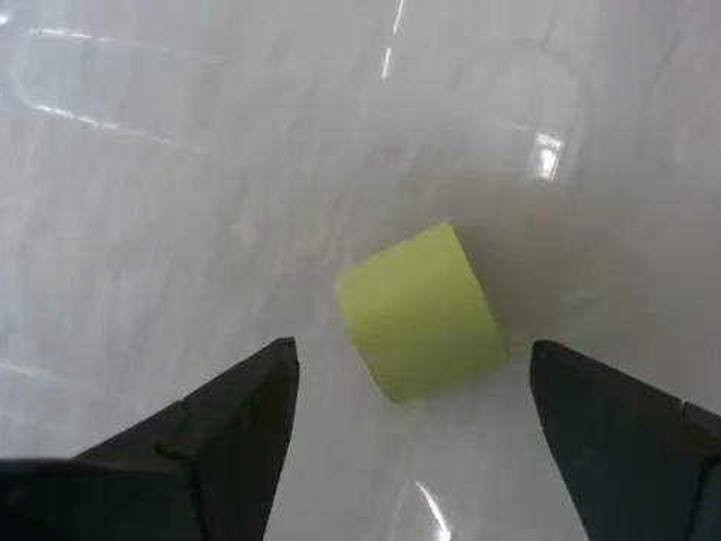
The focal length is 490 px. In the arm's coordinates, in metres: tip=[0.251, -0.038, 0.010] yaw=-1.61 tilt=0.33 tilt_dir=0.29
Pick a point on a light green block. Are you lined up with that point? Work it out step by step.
Light green block: pixel (422, 313)
Where the gripper would land: (417, 356)
Error right in the picture ≈ 0.001 m
Error up in the picture ≈ 0.010 m
Picture right, in the arm's axes = (cos(yaw), sin(yaw)) = (cos(-1.61), sin(-1.61)) = (-0.039, -0.999)
Picture up, in the arm's axes = (-sin(yaw), cos(yaw)) = (0.999, -0.039)
Move = error right × picture right + error up × picture up = 0.001 × (-0.039, -0.999) + 0.010 × (0.999, -0.039) = (0.010, -0.001) m
Target = tip + move = (0.251, -0.038) + (0.010, -0.001) = (0.261, -0.039) m
Distance to move = √(0.010² + (-0.001)²) = 0.010 m
Lined up (within 0.02 m)? 0.010 < 0.02, so yes
